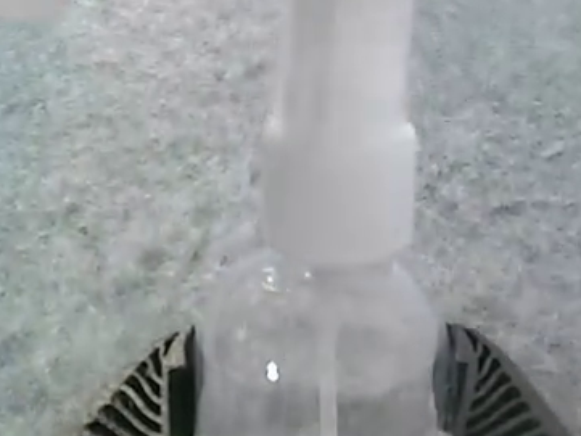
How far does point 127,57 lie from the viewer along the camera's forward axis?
0.352m

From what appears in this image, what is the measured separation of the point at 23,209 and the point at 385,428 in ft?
0.659

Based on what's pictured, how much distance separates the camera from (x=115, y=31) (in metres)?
0.367

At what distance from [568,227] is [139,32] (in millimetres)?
225

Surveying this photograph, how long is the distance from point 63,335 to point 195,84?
13.9 cm

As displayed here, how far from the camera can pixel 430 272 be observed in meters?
0.269

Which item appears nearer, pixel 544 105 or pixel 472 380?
pixel 472 380

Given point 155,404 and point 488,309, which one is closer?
point 155,404

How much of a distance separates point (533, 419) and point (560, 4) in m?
0.355

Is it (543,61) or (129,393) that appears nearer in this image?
(129,393)

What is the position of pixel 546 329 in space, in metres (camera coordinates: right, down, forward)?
(0.091, 0.040, 0.254)

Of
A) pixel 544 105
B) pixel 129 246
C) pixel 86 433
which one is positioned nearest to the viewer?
pixel 86 433

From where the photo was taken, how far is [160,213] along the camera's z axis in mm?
286

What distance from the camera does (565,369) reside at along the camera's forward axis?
9.59 inches

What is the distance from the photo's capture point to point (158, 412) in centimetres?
10.1

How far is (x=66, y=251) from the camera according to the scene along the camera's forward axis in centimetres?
27.3

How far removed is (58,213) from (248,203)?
0.071 meters

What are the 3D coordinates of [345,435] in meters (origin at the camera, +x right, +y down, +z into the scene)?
(0.010, 0.039, 0.130)

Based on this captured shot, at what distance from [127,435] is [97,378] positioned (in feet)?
0.499

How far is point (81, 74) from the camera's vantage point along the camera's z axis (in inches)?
13.49

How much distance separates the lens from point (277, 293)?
12.3cm

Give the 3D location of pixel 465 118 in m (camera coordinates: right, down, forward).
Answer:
(0.081, -0.046, 0.329)

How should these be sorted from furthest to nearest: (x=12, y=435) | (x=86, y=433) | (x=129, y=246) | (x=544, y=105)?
(x=544, y=105), (x=129, y=246), (x=12, y=435), (x=86, y=433)
